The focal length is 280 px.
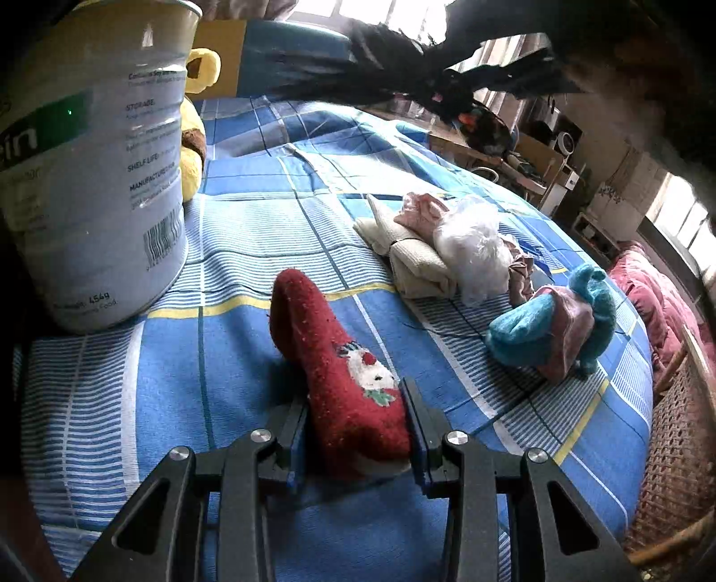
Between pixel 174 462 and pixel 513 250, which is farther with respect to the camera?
pixel 513 250

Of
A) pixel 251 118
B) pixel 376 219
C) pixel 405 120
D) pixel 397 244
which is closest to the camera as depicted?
pixel 397 244

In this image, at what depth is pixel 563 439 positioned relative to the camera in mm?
122

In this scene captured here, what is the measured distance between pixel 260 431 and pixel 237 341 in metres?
0.06

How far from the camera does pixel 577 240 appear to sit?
1.74 m

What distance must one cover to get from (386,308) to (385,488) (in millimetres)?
108

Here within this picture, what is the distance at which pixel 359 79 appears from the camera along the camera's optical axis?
146 millimetres

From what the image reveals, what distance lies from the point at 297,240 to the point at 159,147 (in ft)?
0.42

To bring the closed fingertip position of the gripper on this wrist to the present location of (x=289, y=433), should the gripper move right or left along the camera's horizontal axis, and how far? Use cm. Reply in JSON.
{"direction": "left", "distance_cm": 2.0}

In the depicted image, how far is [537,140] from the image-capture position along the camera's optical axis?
142.9cm

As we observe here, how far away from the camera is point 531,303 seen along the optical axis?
144 mm

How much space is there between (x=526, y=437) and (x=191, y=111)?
14.67 inches

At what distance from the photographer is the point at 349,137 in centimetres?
41.7

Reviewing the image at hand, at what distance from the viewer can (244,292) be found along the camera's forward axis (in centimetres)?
15.1

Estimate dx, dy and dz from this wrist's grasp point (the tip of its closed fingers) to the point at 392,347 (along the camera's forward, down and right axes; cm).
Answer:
(2.2, -1.6, 2.1)

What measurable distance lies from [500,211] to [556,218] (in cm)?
216.3

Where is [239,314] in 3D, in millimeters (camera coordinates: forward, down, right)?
(140, 1, -63)

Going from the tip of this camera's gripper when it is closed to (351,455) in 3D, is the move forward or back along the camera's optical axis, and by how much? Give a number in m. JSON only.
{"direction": "back", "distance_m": 0.048}

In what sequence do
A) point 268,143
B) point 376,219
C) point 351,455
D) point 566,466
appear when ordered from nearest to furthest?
point 351,455, point 566,466, point 376,219, point 268,143

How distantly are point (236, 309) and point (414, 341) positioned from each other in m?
0.10

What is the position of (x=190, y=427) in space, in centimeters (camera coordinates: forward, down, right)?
(9.3, 4.8, -6.9)

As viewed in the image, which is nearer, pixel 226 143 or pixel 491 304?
pixel 491 304

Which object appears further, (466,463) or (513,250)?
(513,250)

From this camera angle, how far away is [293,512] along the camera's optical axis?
0.08m

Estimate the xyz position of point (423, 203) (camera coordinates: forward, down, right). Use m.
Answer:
(0.201, -0.086, 0.054)

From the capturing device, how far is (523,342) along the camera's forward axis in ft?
0.46

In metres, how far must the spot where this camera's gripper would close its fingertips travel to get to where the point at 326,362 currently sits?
0.04
